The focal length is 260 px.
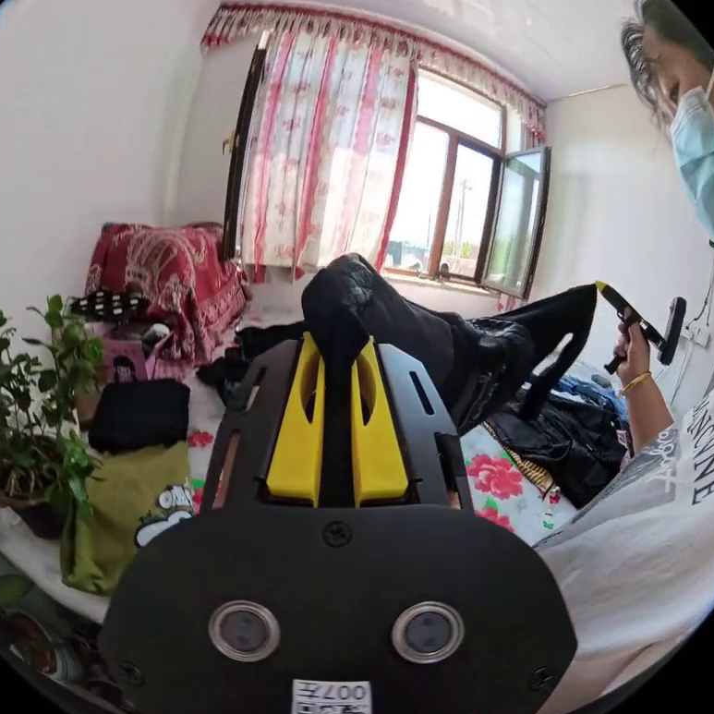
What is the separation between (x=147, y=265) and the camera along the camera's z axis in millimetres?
893

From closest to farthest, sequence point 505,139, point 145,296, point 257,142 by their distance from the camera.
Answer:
point 145,296, point 257,142, point 505,139

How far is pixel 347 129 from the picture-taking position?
1.624 m

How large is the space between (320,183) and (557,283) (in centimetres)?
240.4

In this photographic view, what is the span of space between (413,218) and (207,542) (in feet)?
8.685

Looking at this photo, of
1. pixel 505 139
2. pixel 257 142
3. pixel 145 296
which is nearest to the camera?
pixel 145 296

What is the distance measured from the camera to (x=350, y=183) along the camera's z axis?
1.852m

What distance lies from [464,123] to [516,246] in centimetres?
146.0

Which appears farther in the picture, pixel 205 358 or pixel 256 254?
pixel 256 254

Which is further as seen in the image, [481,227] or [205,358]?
[481,227]

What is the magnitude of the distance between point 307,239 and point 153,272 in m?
1.309

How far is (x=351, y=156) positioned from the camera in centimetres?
174.5

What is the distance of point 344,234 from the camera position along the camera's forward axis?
2.033m

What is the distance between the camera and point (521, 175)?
200.7cm

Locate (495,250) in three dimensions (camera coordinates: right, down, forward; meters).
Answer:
(1.625, -1.191, 2.583)

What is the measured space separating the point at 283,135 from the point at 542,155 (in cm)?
249.6

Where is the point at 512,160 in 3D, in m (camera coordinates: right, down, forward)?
(1.777, -2.124, 2.033)

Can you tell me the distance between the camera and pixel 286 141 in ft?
4.979

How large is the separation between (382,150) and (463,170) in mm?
963

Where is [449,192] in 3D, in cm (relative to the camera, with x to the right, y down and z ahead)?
(96.6, -164.6, 219.5)

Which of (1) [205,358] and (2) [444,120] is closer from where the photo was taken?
(1) [205,358]

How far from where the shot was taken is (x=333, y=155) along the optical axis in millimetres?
1706

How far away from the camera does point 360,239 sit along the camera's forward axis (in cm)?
209.2
